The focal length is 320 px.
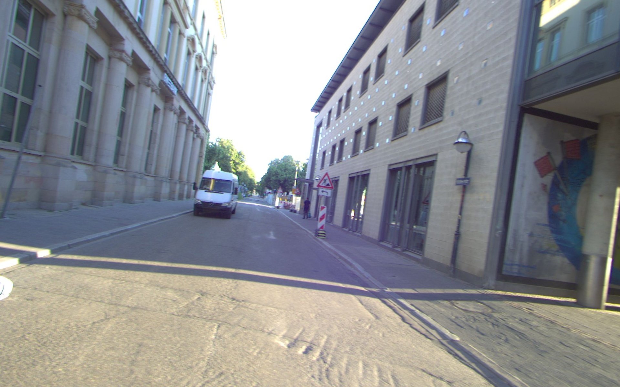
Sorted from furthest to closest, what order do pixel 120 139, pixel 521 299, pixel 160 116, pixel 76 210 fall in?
pixel 160 116 → pixel 120 139 → pixel 76 210 → pixel 521 299

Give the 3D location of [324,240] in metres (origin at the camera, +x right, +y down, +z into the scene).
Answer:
(0.57, 1.60, 13.70)

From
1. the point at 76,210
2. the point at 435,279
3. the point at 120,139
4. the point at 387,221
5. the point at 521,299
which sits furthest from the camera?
the point at 120,139

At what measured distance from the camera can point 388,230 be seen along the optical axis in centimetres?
1377

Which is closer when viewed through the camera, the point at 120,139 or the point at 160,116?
the point at 120,139

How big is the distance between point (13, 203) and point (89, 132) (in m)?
4.60

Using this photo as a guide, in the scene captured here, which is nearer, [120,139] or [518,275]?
[518,275]

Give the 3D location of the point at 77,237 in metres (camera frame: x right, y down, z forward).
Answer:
(-5.20, 0.76, 7.08)

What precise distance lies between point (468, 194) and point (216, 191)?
12.4 meters

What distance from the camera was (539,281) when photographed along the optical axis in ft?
24.9

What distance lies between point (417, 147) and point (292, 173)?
69071mm

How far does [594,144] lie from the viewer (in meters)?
7.79

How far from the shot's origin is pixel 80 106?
1150 centimetres

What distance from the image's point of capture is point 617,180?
6962 mm

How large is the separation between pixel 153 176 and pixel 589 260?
65.5ft

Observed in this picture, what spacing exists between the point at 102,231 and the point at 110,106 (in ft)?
21.0

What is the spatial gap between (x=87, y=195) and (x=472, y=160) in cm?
1309

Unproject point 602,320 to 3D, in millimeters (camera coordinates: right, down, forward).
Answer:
(5534, 2166, 6068)

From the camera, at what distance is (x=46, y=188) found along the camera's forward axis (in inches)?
367

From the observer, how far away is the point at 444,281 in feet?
25.7

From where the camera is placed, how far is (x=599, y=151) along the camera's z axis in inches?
286

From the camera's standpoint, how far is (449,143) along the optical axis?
9605mm

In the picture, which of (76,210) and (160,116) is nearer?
(76,210)
